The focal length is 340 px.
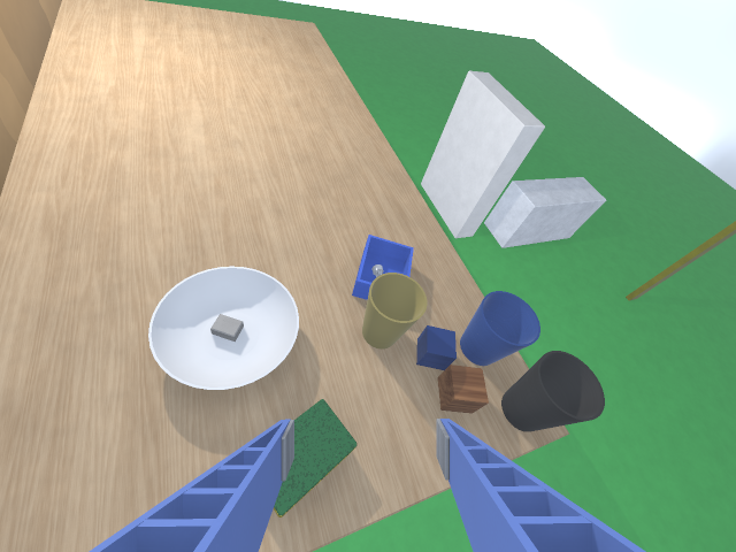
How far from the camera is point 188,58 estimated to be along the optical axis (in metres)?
0.929

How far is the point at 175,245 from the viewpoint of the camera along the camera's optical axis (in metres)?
0.562

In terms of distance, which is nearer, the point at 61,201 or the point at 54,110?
the point at 61,201

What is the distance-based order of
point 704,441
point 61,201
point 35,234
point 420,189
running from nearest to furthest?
point 35,234, point 61,201, point 704,441, point 420,189

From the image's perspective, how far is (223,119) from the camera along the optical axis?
0.799 meters

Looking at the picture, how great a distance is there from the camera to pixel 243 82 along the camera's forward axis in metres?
0.917

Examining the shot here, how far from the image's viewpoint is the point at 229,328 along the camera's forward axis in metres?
0.476

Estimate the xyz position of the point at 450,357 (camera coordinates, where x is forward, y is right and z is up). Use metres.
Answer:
(0.499, 0.119, -0.117)

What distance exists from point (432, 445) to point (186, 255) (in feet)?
1.539

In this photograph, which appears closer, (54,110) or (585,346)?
(54,110)

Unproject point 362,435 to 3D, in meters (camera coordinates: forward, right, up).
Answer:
(0.451, -0.007, -0.209)

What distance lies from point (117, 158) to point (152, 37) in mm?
546

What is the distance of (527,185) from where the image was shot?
1933 millimetres

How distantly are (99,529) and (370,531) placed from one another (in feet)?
3.208

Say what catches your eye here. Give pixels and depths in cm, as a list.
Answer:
- block [462, 389]: 46.9 cm
- bowl [215, 354]: 46.7 cm
- sponge [313, 453]: 39.0 cm
- cup [395, 305]: 53.6 cm

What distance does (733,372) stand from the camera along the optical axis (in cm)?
188.9

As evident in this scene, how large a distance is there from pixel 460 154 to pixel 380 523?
1720 mm

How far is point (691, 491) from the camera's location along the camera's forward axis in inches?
55.80
